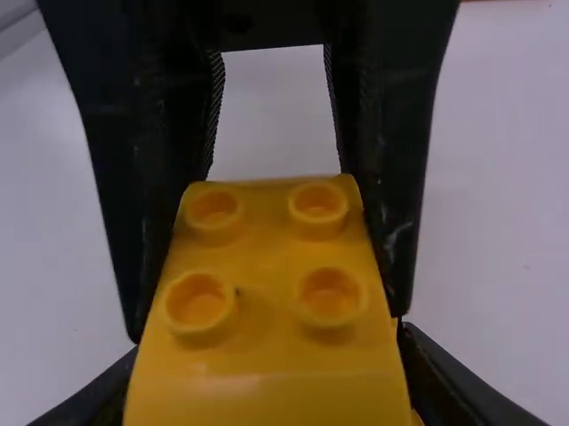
estimated depth of the point at (x=231, y=210) (centimeters) = 6.2
which farther the point at (x=397, y=122) vs the point at (x=179, y=77) = point at (x=179, y=77)
the point at (x=518, y=362) z-depth (centimeters) = 10.5
the point at (x=551, y=383) / the point at (x=518, y=362) distance (centimeters) = 0.9
nearer to lens (the point at (x=60, y=159) / the point at (x=551, y=383)) = point at (x=551, y=383)
the point at (x=506, y=46) camera distance (centimeters) = 27.0
